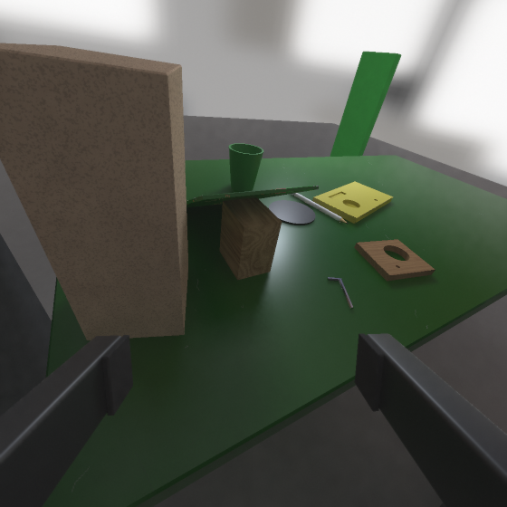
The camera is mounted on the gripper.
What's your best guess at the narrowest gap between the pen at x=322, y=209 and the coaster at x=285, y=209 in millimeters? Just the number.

13

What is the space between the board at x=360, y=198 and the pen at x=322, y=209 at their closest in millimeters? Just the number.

8

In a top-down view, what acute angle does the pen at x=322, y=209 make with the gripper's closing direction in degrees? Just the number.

52

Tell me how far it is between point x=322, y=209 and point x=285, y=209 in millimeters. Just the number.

74

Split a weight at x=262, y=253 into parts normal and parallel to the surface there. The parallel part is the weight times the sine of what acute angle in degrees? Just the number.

90

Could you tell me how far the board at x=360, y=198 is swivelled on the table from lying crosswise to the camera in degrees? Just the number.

44

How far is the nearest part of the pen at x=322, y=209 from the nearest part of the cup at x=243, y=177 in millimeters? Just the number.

76

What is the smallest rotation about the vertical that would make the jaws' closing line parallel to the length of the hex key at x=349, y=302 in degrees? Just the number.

90

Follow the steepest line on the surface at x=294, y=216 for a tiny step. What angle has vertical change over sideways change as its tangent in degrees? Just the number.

0

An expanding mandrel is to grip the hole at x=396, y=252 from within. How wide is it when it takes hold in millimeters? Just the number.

38

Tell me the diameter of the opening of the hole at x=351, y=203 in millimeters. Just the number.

35

